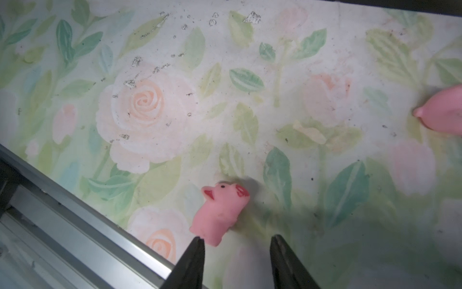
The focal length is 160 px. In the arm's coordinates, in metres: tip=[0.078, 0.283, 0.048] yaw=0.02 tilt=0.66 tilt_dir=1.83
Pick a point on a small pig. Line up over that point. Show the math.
Small pig: pixel (220, 210)
Spot straight below the gripper: (242, 224)
Gap right in the image: about -0.013 m
Gap up in the image: about 0.013 m
Image right, in the arm's axes = (cos(yaw), sin(yaw)) = (cos(0.02), sin(0.02)) = (1.000, 0.020)
Image up, in the arm's axes = (-sin(yaw), cos(yaw)) = (-0.020, 1.000)
Move = gap right * image right + gap up * image up = -0.013 * (1.000, 0.020) + 0.013 * (-0.020, 1.000) = (-0.013, 0.013) m
Target = tip + move = (0.078, 0.283) + (-0.013, 0.013) = (0.065, 0.296) m
Distance to move = sqrt((-0.013)^2 + 0.013^2) = 0.018 m
Already lined up (within 0.02 m)? 0.018 < 0.02, so yes
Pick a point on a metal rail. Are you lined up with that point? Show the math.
Metal rail: pixel (74, 217)
Spot straight below the gripper: (242, 224)
Gap right in the image: about -0.168 m
Gap up in the image: about -0.002 m
Image right, in the arm's axes = (cos(yaw), sin(yaw)) = (cos(0.02), sin(0.02)) = (1.000, 0.020)
Image up, in the arm's axes = (-sin(yaw), cos(yaw)) = (-0.020, 1.000)
Move = gap right * image right + gap up * image up = -0.168 * (1.000, 0.020) + (-0.002) * (-0.020, 1.000) = (-0.168, -0.005) m
Target = tip + move = (0.078, 0.283) + (-0.168, -0.005) = (-0.090, 0.278) m
Distance to move = sqrt((-0.168)^2 + (-0.005)^2) = 0.168 m
Lined up (within 0.02 m)? 0.168 >= 0.02, so no
